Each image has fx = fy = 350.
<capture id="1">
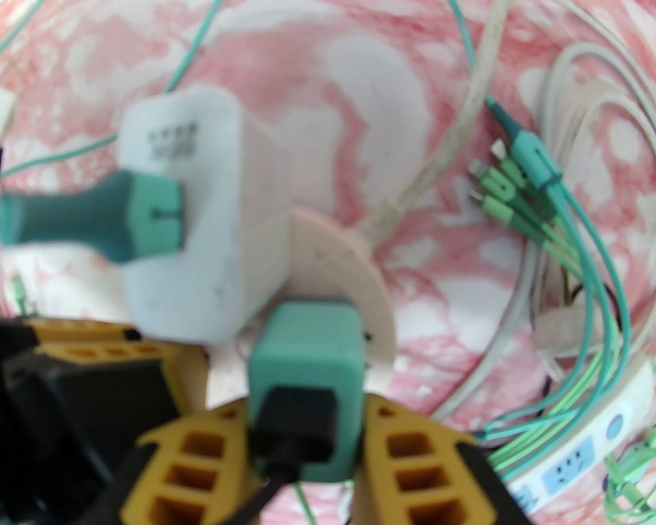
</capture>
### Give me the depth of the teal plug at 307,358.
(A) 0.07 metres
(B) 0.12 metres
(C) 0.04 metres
A

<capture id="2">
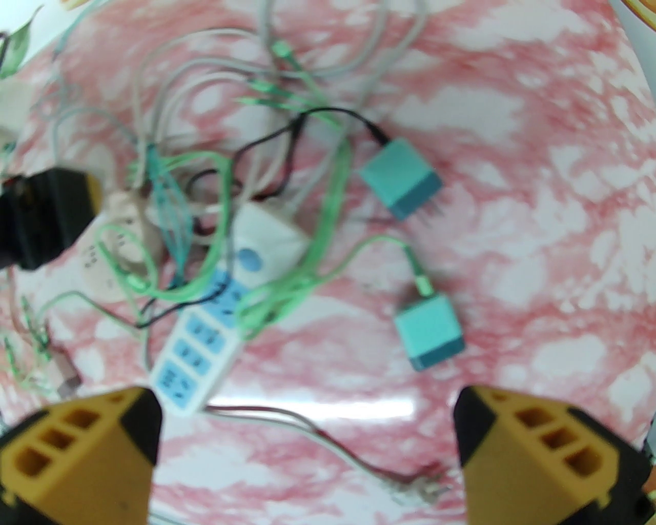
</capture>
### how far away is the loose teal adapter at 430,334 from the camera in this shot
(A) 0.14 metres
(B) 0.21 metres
B

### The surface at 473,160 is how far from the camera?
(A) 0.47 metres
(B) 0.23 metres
B

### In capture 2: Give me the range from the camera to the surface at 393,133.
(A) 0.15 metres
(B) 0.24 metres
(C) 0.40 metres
B

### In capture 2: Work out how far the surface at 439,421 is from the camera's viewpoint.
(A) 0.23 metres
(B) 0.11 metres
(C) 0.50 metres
A

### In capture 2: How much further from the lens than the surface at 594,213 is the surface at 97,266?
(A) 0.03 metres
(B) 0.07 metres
B

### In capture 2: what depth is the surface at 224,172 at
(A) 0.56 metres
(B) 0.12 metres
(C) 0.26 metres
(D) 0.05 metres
C

